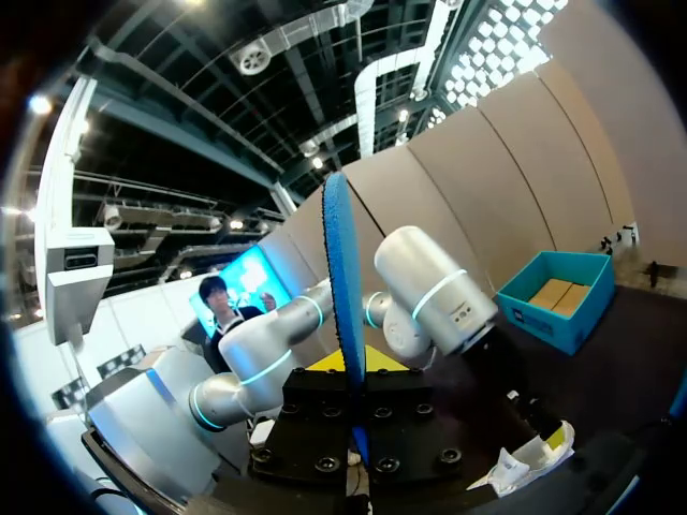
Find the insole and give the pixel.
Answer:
[344,311]

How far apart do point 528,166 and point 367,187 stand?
1497mm

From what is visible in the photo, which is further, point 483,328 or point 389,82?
point 389,82

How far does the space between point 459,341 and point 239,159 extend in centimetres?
587.1

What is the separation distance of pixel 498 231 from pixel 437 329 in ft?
6.38

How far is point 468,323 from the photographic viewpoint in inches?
9.06

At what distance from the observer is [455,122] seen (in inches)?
62.85

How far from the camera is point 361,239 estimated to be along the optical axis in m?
1.72

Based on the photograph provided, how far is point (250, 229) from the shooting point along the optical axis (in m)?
6.59

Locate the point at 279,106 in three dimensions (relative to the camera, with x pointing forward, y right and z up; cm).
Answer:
(382.8, -171.7, 342.2)

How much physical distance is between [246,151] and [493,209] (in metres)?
5.37

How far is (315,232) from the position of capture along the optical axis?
189.8 cm

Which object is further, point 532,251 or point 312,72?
point 312,72

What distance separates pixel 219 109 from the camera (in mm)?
2920

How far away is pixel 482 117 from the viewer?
1.49m

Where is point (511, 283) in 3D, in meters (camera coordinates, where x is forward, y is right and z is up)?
(0.713, 0.578, -0.075)

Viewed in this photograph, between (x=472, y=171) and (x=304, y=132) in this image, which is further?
(x=304, y=132)

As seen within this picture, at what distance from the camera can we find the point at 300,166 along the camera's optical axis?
586.3cm
